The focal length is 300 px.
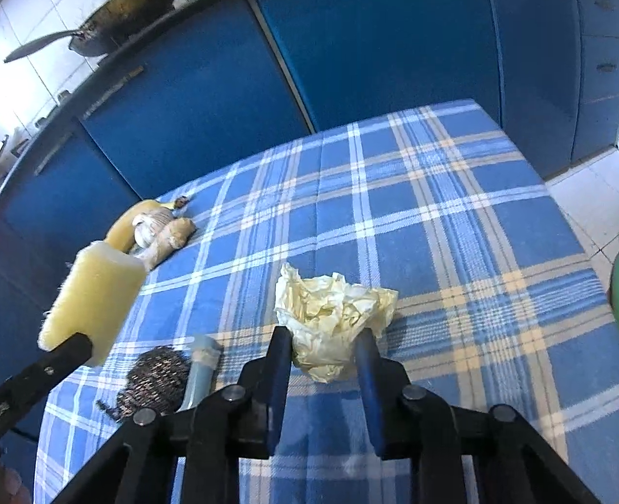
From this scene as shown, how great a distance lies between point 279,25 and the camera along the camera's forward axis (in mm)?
389

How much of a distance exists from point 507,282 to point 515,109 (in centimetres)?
69.8

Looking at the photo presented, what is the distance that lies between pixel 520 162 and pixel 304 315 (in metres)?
0.214

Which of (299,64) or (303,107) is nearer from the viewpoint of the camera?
(299,64)

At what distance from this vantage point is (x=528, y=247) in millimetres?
149

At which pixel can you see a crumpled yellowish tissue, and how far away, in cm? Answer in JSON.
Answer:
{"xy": [333, 312], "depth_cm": 11.6}

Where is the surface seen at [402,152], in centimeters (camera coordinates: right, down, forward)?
(8.4, -9.0, 25.2)

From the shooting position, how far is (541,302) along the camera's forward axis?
127mm

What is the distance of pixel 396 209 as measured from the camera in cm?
21.0

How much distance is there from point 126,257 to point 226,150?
1.360ft

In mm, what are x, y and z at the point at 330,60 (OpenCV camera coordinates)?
(33, -335, 449)

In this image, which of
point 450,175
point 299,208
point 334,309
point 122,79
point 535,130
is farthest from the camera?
point 535,130

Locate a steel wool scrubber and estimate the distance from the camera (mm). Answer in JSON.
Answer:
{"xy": [155, 385], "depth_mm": 154}

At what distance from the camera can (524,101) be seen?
0.547 metres

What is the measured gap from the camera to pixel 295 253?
224 mm

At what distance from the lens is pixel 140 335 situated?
239 mm

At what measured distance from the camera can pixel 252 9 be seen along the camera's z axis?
364 millimetres

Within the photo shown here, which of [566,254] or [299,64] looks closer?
[566,254]

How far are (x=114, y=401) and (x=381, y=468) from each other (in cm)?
22.8
